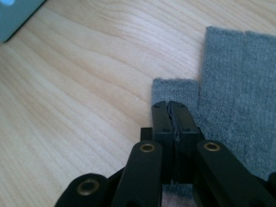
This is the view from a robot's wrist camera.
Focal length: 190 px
[request] Distance between the spot at pixel 201,82 and the grey knitted glove seen at 261,107 please
In cm, please. Return JSON.
[reply] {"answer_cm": 3.2}
[request] closer one? the spot at pixel 149,78 / the spot at pixel 201,82
Return JSON.
[reply] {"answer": "spot at pixel 201,82"}
[request] Less than 8 cm from the camera: is that where the spot at pixel 137,55 is? Return JSON.
[reply] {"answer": false}
